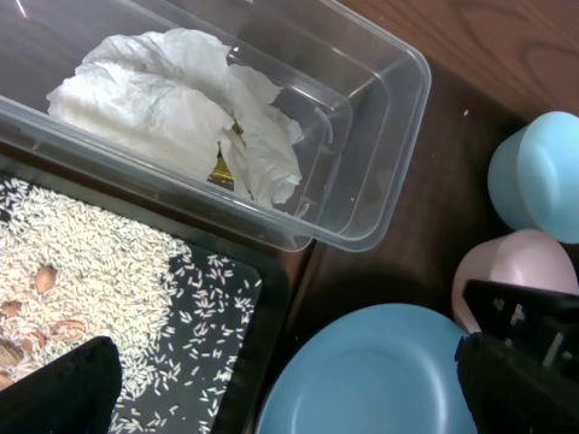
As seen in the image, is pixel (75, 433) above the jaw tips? No.
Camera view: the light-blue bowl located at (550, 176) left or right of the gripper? Easy: right.
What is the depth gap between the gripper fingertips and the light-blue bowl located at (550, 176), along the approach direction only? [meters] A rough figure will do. 0.30 meters.
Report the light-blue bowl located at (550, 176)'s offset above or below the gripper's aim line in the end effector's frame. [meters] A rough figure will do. It's 0.06 meters down in the gripper's frame.
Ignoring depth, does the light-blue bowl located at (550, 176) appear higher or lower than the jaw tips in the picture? In the picture, the light-blue bowl located at (550, 176) appears higher than the jaw tips.
